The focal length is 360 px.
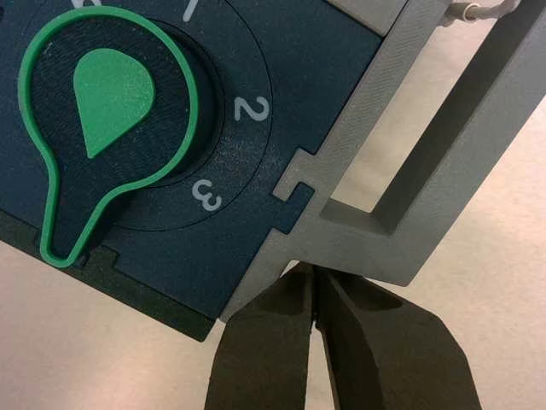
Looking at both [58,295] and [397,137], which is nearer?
[397,137]

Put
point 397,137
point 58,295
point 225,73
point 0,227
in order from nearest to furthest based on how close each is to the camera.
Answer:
point 225,73 → point 0,227 → point 397,137 → point 58,295

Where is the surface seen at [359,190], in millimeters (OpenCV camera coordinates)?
(47, -8, 196)

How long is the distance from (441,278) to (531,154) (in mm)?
82

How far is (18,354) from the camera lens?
0.232 metres

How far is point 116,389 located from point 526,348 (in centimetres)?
25.4

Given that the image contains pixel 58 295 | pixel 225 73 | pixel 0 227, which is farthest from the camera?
pixel 58 295

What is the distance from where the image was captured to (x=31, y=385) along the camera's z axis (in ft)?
0.776

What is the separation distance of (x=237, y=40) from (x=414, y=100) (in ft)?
0.417

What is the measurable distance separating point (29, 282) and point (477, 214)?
0.857ft

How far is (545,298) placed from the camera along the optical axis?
7.90 inches

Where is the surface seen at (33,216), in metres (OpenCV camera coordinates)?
(-0.069, 0.003, 0.108)

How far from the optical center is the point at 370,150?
190mm

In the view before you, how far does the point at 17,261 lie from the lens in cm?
21.8

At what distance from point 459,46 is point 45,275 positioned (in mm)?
261

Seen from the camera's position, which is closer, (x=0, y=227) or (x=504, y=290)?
(x=0, y=227)

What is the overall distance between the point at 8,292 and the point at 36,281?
0.019 m

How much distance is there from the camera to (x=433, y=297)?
205 millimetres

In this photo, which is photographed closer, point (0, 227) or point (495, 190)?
point (0, 227)

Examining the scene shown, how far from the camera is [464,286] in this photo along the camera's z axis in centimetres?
20.3

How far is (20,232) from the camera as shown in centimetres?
11.1

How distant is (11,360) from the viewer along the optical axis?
0.766 feet

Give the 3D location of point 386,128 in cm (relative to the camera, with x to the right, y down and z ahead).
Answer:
(5.9, -4.0, 18.7)
